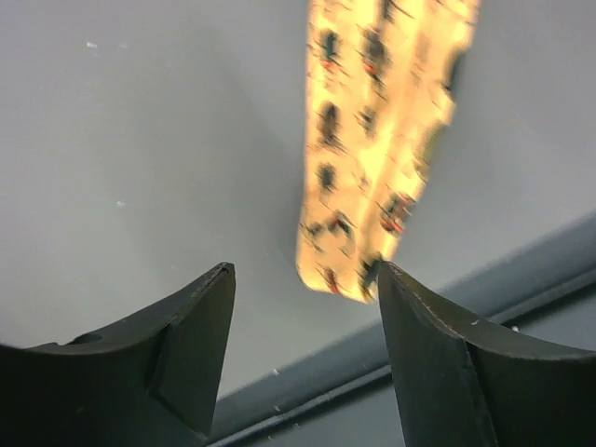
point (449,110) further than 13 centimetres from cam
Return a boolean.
True
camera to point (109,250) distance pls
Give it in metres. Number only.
0.237
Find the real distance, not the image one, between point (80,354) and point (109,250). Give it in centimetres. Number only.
20.7
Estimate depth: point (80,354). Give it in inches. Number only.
2.1
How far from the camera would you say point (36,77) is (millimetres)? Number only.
219
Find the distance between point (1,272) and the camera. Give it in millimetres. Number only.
257
